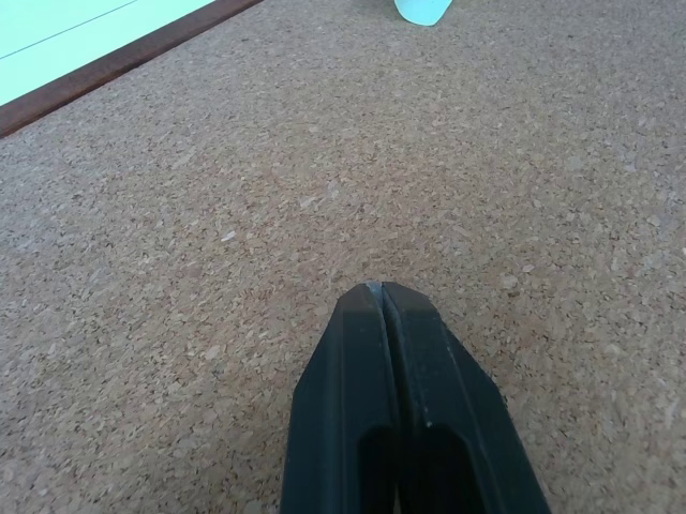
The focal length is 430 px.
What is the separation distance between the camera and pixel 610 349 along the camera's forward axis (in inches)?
3.87

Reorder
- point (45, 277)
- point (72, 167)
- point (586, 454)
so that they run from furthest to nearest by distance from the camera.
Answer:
point (72, 167) → point (45, 277) → point (586, 454)

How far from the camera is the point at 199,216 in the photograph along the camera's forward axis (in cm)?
13.0

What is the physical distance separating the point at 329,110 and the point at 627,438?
13.2 cm

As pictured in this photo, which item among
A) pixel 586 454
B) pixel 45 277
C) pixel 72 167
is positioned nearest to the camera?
pixel 586 454

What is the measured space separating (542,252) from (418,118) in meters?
0.067

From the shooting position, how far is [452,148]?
0.141m

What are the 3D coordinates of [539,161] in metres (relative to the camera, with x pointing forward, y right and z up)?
(0.136, 0.063, 0.032)

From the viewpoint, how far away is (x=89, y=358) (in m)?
0.104

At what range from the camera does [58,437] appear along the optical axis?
3.68 inches

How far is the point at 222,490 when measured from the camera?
0.282ft

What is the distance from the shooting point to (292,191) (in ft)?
0.439

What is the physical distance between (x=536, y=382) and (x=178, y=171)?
0.123m

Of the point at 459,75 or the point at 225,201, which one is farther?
the point at 459,75

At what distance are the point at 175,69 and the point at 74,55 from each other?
84 millimetres

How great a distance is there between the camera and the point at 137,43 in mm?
196

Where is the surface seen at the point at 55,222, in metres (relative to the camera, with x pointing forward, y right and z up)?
(0.132, -0.090, 0.012)

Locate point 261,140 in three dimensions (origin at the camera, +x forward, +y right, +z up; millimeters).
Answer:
(149, -29, 42)

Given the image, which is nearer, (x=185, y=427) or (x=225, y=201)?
(x=185, y=427)

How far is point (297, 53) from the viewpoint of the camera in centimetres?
18.4

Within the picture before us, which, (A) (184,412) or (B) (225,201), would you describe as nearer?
(A) (184,412)

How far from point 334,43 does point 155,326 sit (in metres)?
0.144

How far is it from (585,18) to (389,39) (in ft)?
0.292
